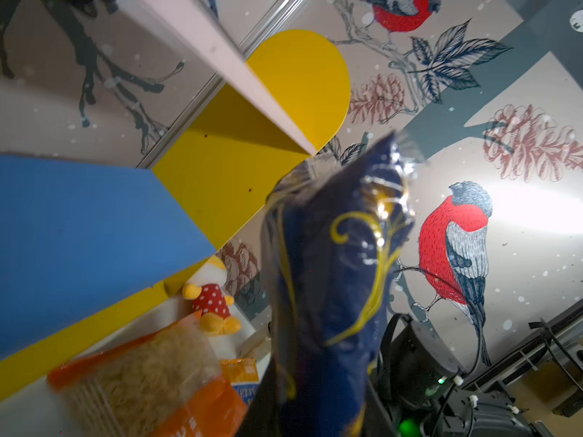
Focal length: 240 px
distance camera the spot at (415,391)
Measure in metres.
Approximately 0.235 m.
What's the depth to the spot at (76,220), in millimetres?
Approximately 318 mm.
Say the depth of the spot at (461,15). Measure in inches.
Approximately 20.7 in.
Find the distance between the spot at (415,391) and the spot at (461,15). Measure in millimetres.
Approximately 718 mm.
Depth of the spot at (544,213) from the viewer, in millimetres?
Approximately 537 mm.
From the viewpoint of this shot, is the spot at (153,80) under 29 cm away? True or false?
False.
